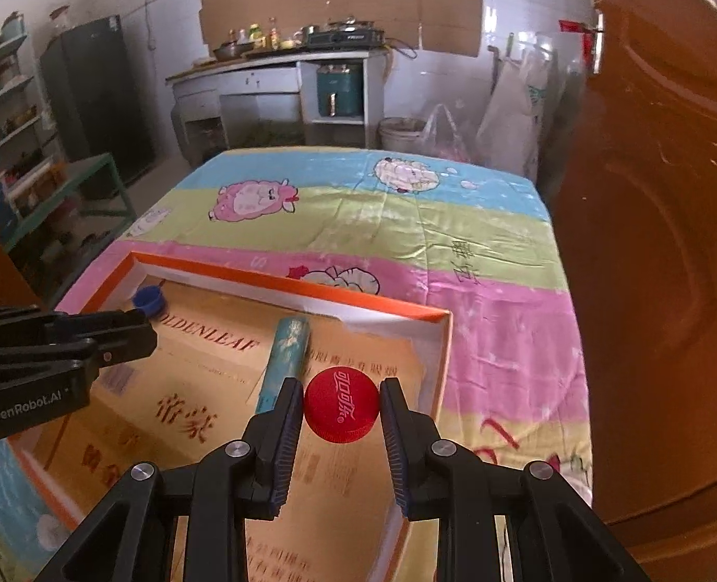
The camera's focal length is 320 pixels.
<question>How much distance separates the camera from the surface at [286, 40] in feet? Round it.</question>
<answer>5 feet</answer>
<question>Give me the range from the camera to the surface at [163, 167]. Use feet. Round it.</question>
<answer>7 feet</answer>
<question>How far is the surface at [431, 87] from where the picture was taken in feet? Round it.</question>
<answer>5 feet</answer>
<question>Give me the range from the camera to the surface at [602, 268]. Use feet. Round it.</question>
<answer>2 feet</answer>
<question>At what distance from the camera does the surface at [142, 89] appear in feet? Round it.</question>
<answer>6 feet</answer>
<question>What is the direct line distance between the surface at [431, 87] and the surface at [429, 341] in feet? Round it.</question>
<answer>6 feet</answer>
